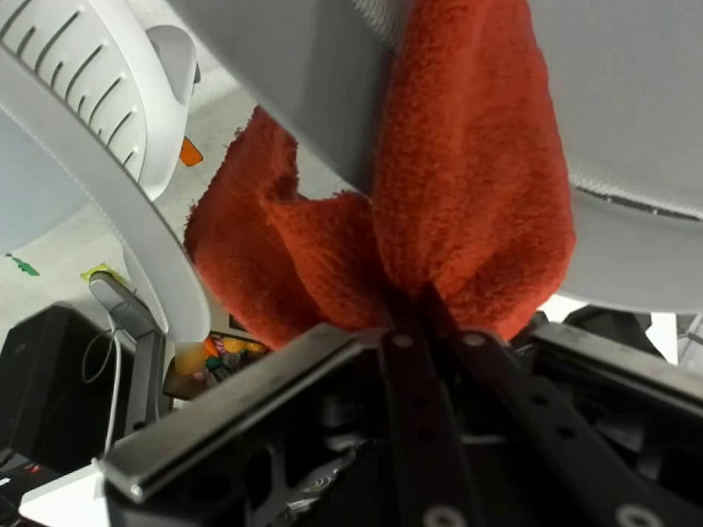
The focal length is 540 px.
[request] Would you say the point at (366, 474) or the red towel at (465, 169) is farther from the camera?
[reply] The red towel at (465, 169) is further away.
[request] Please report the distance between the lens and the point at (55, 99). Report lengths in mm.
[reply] The camera is 222 mm from the point at (55, 99).
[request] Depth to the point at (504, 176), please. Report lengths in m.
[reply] The camera is 0.168 m from the point at (504, 176).
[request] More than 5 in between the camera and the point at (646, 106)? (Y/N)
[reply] Y.
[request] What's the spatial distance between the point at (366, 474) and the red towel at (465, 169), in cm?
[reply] It comes to 10.3 cm.
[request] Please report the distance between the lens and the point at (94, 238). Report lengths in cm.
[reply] It's roughly 133.7 cm from the lens.
